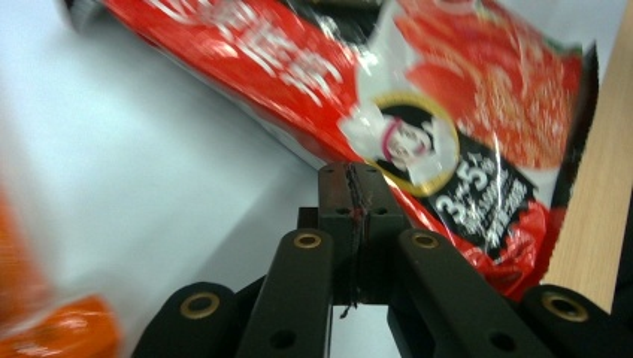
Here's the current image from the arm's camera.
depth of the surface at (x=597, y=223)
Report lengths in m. 0.185 m
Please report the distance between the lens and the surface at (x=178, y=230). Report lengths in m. 0.119 m
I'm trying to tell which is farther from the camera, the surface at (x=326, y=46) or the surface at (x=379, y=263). The surface at (x=326, y=46)
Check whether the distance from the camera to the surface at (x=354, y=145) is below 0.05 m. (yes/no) No
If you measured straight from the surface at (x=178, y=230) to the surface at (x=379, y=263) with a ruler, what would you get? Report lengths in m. 0.079 m
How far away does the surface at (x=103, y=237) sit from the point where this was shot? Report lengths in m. 0.113 m
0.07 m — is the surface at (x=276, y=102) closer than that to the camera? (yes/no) No
